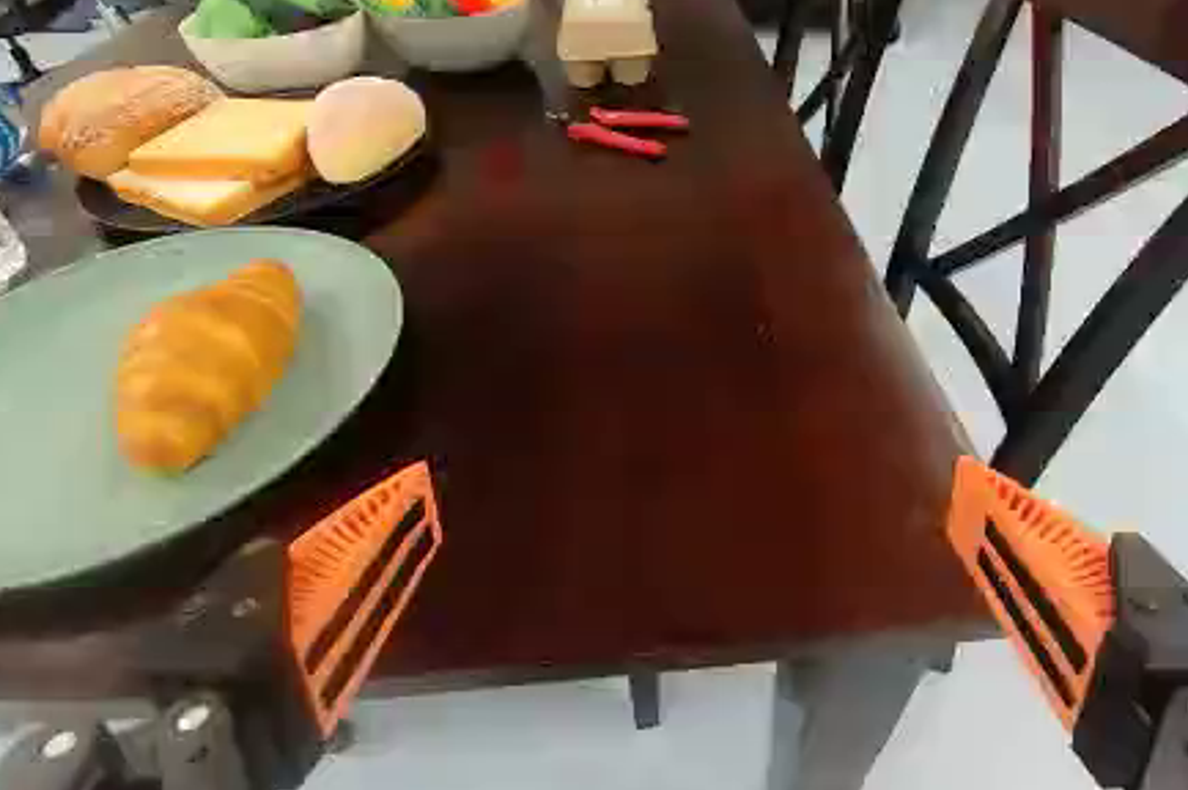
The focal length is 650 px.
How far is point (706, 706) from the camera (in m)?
0.870
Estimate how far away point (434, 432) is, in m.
0.313
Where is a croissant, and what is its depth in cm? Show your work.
Pixel: (207, 352)
Edges: (118, 439), (292, 275)
Size in pixels = √((292 - 118)² + (439 - 275)²) = 239 px
Physical size ≈ 11.5 cm
Distance from the camera = focal length · physical size / size in pixels = 650 · 11.5 / 239 = 31.3 cm
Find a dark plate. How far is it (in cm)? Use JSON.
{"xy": [303, 207], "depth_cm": 44.3}
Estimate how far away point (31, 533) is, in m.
0.259
